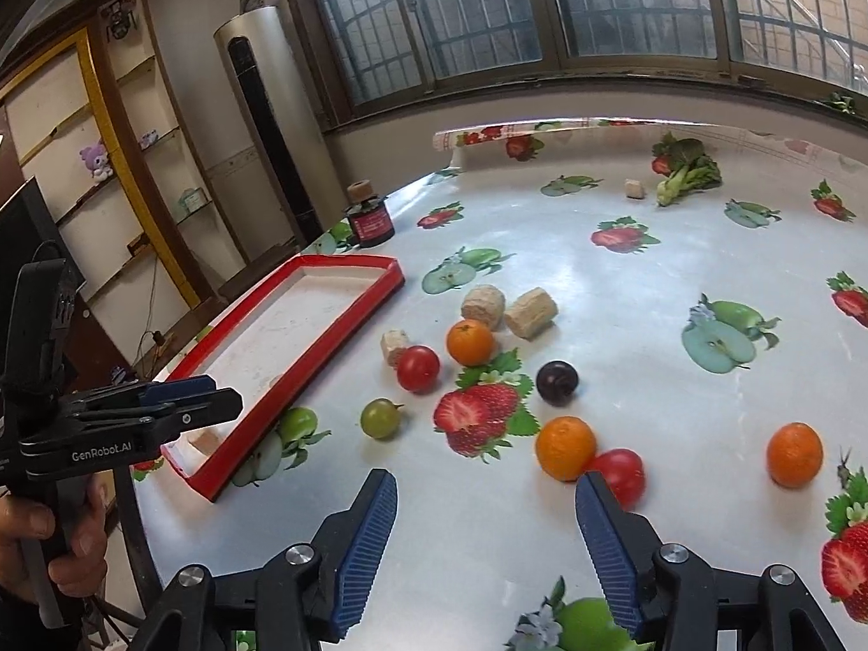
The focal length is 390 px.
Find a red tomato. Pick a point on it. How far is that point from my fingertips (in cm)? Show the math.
Where the fingertips would meet: at (487, 485), depth: about 12.9 cm
Red tomato: at (418, 367), depth: about 27.4 cm
Forward = object depth - fingertip depth = 27.4 - 12.9 = 14.5 cm
Right of the fingertips: about -4.7 cm
Down from the fingertips: about -4.3 cm
Distance = sqrt(forward^2 + right^2 + down^2) = sqrt(14.5^2 + (-4.7)^2 + (-4.3)^2) = 15.8 cm
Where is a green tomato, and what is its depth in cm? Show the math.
Pixel: (379, 419)
Opposite edges: (380, 398), (380, 438)
Apparent span = 438 - 398 = 40 px
Physical span: about 2.7 cm
Depth = focal length * physical span / apparent span = 390 * 2.7 / 40 = 26.3 cm
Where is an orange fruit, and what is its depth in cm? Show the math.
Pixel: (567, 445)
Opposite edges: (546, 472), (582, 421)
Apparent span = sqrt((582 - 546)^2 + (472 - 421)^2) = 62 px
Physical span: about 3.4 cm
Depth = focal length * physical span / apparent span = 390 * 3.4 / 62 = 21.4 cm
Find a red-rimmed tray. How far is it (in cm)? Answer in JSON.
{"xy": [308, 307], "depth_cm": 42.3}
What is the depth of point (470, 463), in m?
0.234
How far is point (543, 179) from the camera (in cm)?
56.0
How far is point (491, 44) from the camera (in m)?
1.246
